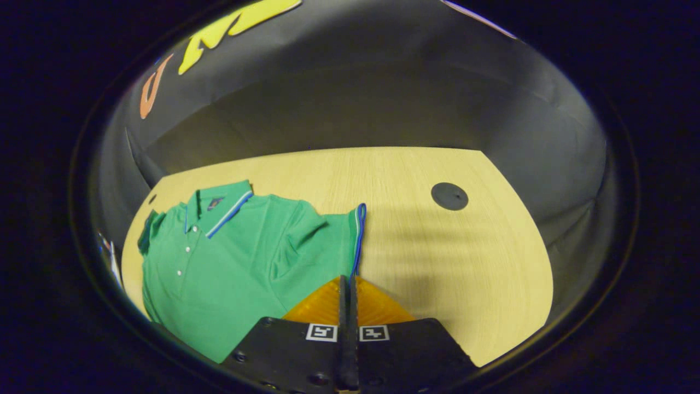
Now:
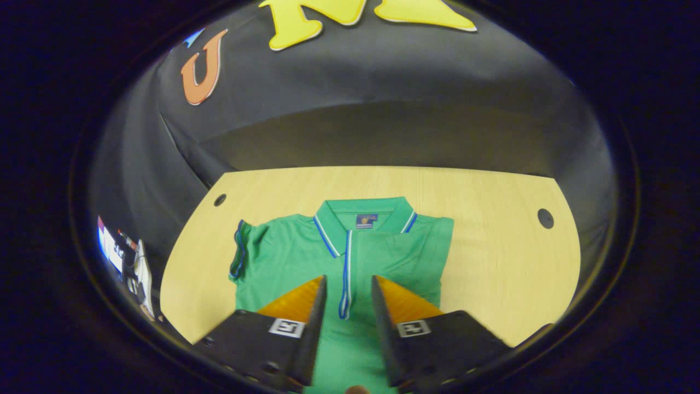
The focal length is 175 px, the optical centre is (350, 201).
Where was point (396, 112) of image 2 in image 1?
[234, 103]
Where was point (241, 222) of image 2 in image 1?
[152, 211]
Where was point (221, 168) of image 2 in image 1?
[161, 172]
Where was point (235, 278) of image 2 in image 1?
[142, 252]
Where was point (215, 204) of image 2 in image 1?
[149, 203]
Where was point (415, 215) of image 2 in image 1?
[249, 196]
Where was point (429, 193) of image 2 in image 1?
[274, 174]
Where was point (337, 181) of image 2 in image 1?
[215, 174]
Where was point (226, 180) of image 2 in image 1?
[162, 183]
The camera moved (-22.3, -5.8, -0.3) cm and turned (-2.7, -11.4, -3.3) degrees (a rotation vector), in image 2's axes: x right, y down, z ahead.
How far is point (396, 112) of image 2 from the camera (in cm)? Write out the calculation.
Same point in image 1: (234, 103)
Lens distortion: too large to triangulate
Estimated depth: about 24.0 cm
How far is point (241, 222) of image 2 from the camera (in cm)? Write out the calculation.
Same point in image 1: (152, 211)
Lens distortion: too large to triangulate
Estimated depth: about 30.0 cm
